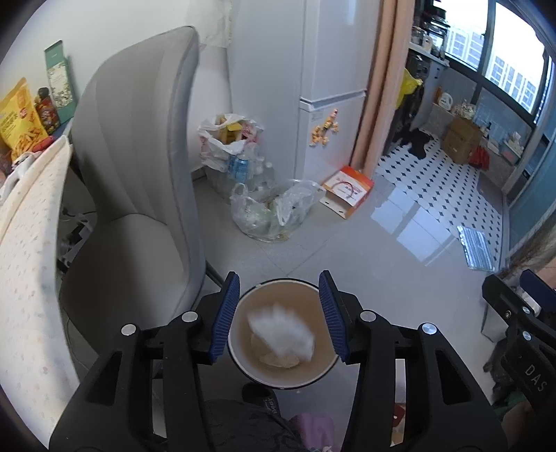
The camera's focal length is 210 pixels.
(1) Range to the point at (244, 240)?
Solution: 99.9 cm, roughly.
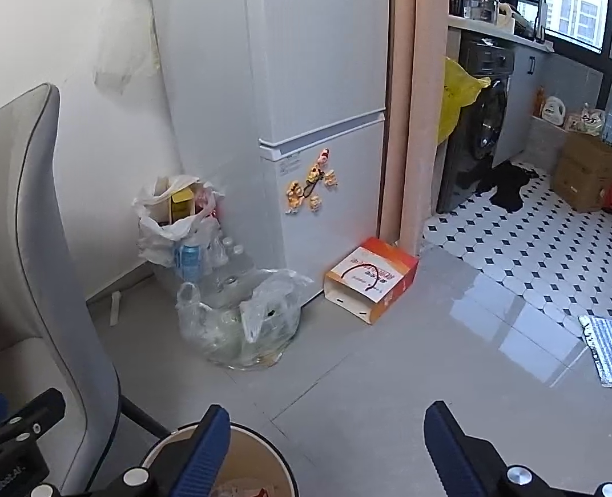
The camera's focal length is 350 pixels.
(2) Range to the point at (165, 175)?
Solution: 118.5 cm, roughly.
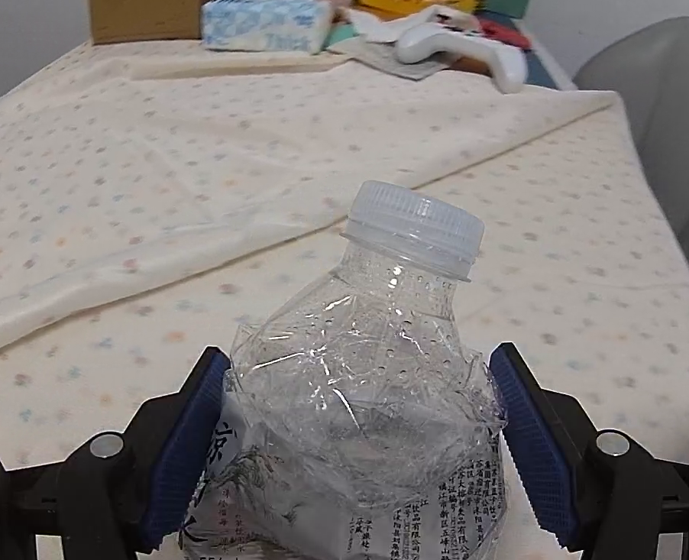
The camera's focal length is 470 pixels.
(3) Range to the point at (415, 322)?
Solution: 10.6 cm, roughly.
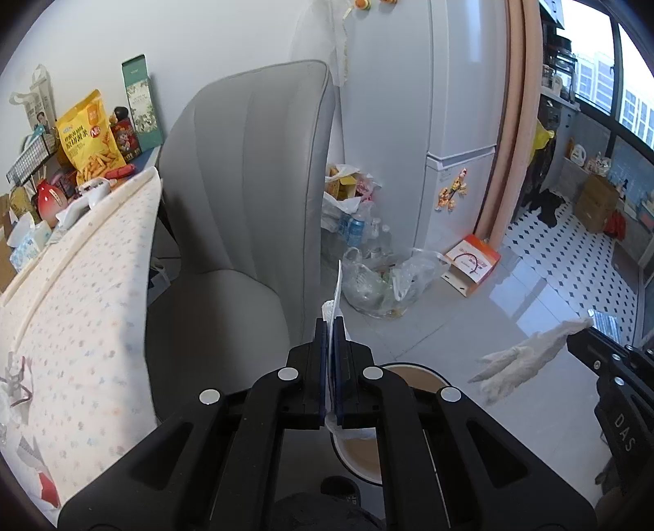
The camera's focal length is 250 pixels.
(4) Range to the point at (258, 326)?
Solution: 49.7 cm, roughly.
